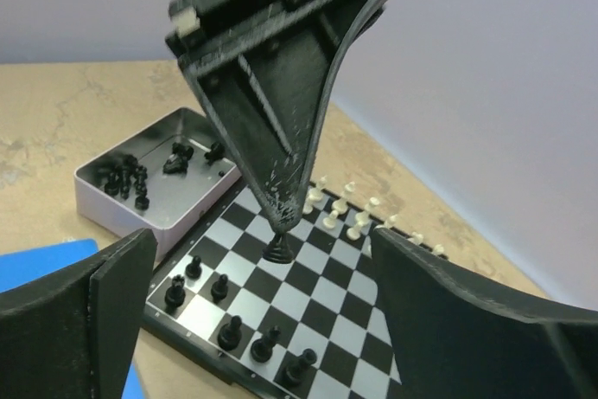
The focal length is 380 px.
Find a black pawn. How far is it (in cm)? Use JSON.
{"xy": [230, 333], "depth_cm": 31.7}
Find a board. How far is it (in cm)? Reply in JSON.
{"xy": [311, 295], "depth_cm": 37.8}
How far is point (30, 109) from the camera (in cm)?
47.4
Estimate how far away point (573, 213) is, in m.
0.492
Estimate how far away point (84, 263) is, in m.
0.103
